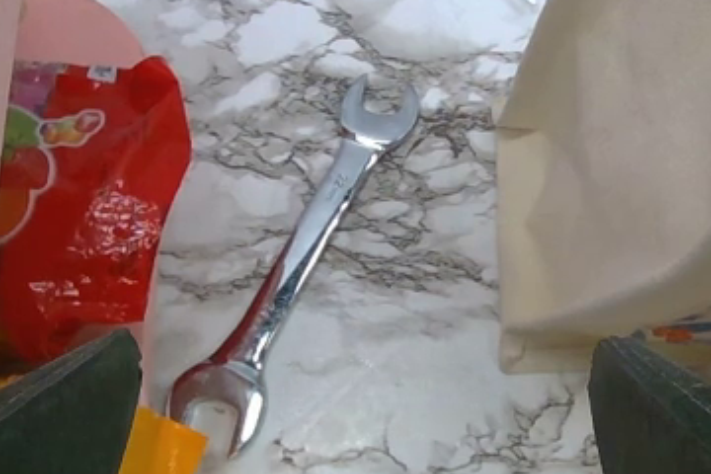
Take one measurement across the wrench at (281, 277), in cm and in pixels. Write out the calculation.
True size ≈ 17.7 cm
Edge pixels: (216, 405), (368, 110)
Size in the image = √((368 - 216)² + (405 - 110)²) = 332 px
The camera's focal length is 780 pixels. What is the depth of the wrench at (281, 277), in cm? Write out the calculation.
Distance = focal length × true size / size in the image = 780 × 17.7 / 332 = 41.6 cm
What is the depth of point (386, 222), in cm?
41.4
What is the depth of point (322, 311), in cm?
39.9
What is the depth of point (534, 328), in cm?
35.2
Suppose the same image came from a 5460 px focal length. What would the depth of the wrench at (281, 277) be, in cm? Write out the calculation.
Distance = focal length × true size / size in the image = 5460 × 17.7 / 332 = 291.1 cm
